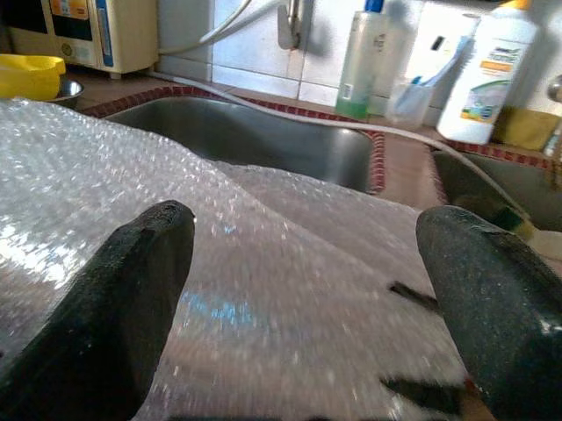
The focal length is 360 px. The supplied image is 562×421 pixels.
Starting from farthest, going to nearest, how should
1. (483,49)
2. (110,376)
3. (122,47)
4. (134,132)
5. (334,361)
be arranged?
1. (122,47)
2. (483,49)
3. (134,132)
4. (334,361)
5. (110,376)

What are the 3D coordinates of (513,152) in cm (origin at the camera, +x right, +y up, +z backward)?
(40.0, 9.0, -59.5)

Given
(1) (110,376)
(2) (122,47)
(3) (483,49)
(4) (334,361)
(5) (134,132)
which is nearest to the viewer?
(1) (110,376)

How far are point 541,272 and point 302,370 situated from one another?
150 millimetres

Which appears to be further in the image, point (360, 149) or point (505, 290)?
point (360, 149)

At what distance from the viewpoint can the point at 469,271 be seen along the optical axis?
7.8 centimetres

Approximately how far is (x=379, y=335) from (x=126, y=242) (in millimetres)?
169

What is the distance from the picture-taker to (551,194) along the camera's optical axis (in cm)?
58.3

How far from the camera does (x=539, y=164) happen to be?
580 mm

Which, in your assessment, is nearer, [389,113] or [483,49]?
[483,49]

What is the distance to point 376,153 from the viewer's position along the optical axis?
508 millimetres

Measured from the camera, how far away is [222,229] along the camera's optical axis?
0.24 metres

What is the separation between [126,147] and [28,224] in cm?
10.8

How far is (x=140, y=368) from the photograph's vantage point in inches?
2.66

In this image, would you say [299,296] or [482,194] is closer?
[299,296]

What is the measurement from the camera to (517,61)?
0.53 m

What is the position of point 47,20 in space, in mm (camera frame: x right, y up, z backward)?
(-395, 316, -602)

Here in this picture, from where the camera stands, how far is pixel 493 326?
0.07 meters

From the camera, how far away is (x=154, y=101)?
63.1 centimetres

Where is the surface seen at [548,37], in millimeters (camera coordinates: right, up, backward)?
(430, 268, -558)

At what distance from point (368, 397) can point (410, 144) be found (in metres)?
0.46

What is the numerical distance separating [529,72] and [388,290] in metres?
0.57

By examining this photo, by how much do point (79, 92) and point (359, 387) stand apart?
0.50m
